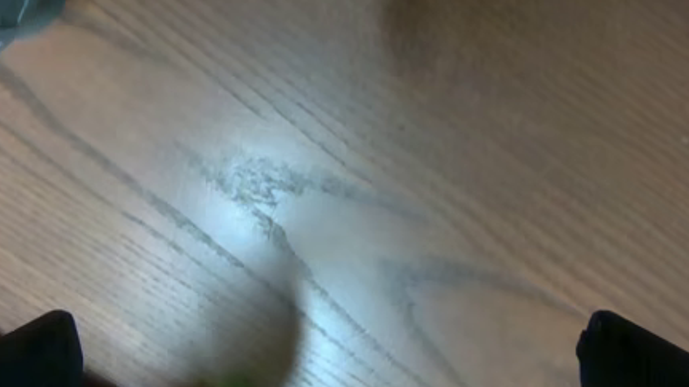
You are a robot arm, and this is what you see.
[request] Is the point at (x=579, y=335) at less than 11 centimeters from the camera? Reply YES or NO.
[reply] NO
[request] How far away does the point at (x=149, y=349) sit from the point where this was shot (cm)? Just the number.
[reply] 29.8
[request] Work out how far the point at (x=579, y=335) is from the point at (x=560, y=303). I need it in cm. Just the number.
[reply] 2.1
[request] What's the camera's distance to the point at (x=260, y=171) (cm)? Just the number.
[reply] 26.3
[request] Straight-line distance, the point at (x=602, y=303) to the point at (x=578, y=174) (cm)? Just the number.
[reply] 7.0
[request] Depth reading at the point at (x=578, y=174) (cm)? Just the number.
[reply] 25.5
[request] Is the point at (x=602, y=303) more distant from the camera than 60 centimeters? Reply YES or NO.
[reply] NO
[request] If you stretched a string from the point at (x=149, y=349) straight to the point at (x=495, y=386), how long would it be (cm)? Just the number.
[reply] 19.4
